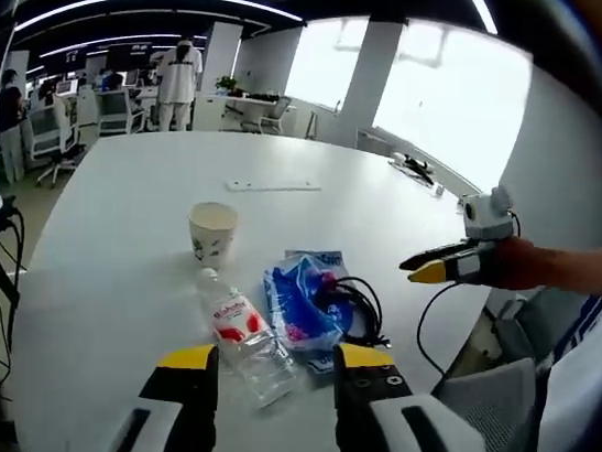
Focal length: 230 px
To place the white paper cup at the blue packet, which direction across the image would it travel, left or right?
A) left
B) right

B)

So to get the white paper cup to the plastic bottle, are we moving it closer to the camera or farther from the camera?
A) farther
B) closer

B)

Is the width of the white paper cup smaller than 0.1 metres?
A) Yes
B) No

A)

In image coordinates, must the white paper cup move up or down to reach the plastic bottle?
A) up
B) down

B)

If someone slid the white paper cup over to the blue packet, would it travel up or down in the frame?
A) down
B) up

A)

